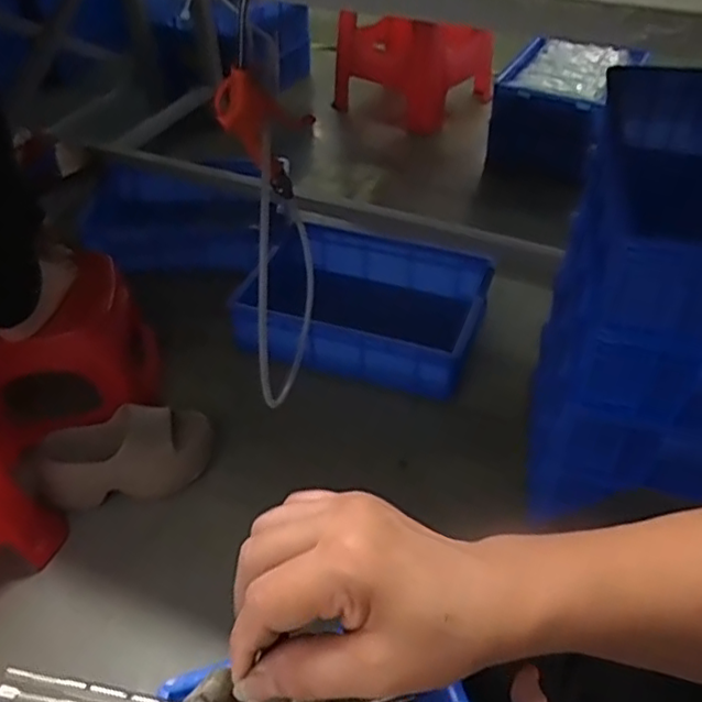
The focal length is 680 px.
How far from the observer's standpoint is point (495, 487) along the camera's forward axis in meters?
0.964

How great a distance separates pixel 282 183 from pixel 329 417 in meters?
0.402

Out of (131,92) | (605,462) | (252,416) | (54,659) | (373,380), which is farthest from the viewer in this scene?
(131,92)

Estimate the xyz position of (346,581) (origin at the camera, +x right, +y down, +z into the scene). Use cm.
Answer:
(-0.2, 8.8, 26.1)

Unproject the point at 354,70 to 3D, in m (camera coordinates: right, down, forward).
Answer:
(0.011, -0.821, 1.999)

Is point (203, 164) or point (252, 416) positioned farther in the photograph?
point (203, 164)

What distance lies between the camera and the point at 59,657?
840 millimetres

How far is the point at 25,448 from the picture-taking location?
1005mm

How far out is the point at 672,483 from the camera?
0.740 metres

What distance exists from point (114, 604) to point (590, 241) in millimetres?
723

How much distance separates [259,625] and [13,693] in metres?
0.125

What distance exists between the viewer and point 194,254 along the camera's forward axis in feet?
4.572

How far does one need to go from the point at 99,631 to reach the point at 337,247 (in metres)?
0.804

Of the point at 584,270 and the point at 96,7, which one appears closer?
the point at 584,270

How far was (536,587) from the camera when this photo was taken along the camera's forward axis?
0.954 feet

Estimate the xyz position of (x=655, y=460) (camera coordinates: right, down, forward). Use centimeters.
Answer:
(31.7, 11.4, 71.0)

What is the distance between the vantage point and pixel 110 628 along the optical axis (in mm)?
859

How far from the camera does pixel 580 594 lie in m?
0.294

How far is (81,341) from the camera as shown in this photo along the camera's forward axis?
98.7 cm

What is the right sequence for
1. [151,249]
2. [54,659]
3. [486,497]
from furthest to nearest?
[151,249], [486,497], [54,659]

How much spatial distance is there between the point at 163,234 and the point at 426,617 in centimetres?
130.5

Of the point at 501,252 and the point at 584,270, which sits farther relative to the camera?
the point at 501,252

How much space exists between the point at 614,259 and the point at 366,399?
584mm
